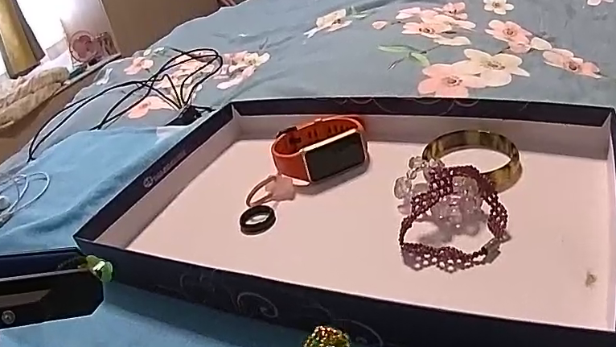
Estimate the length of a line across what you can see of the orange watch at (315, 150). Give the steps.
Real size ≈ 6.2 cm
Edges: (275, 164), (364, 134)
Size in the image = √((364 - 275)² + (164 - 134)²) = 94 px
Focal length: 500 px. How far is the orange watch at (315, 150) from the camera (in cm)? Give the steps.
Distance = focal length × real size / size in the image = 500 × 6.2 / 94 = 33.0 cm
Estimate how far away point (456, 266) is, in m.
0.235
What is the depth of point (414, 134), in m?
0.337
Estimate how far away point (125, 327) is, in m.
0.258
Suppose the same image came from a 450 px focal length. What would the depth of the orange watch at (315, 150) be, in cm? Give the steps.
Distance = focal length × real size / size in the image = 450 × 6.2 / 94 = 29.7 cm
